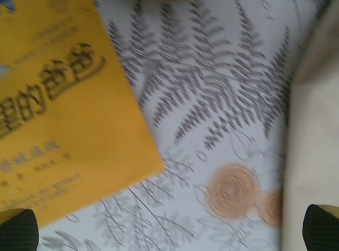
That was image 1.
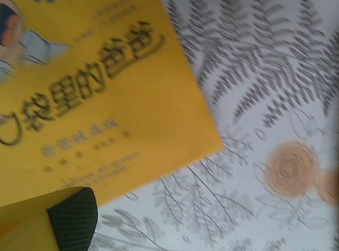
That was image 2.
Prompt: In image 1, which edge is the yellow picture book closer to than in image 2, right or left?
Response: left

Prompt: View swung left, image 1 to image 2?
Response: yes

